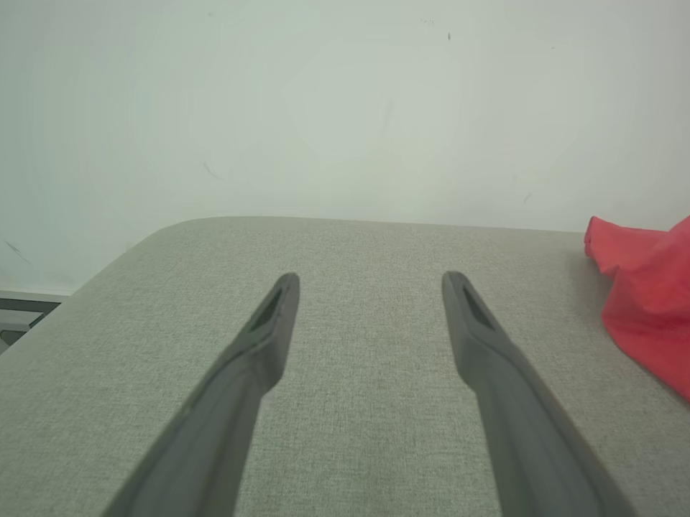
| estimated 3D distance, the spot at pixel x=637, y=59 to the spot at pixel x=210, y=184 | 0.750 meters |
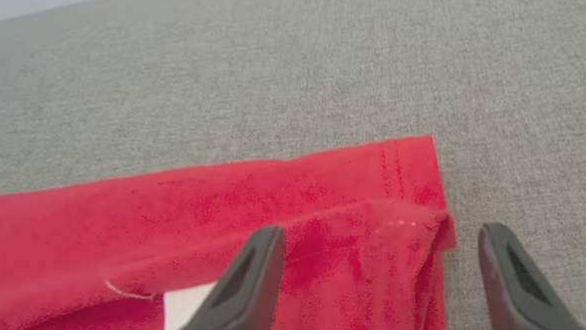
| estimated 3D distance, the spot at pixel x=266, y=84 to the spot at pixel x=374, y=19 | 0.070 meters |
